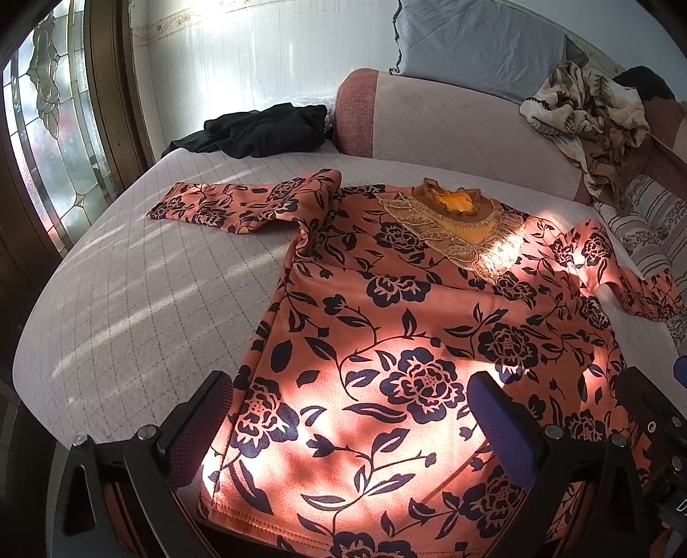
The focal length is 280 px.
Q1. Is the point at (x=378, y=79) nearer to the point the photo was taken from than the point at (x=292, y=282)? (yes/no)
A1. No

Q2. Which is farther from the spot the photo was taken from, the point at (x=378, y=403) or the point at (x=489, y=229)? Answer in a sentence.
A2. The point at (x=489, y=229) is more distant.

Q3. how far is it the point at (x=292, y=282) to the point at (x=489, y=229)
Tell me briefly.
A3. roughly 0.320 m

